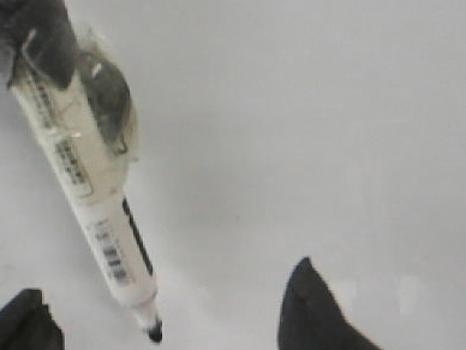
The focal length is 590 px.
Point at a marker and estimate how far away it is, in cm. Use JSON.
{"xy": [71, 92], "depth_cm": 13.9}
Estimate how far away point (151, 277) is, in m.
0.175
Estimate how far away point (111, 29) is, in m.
0.157
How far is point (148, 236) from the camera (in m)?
0.189
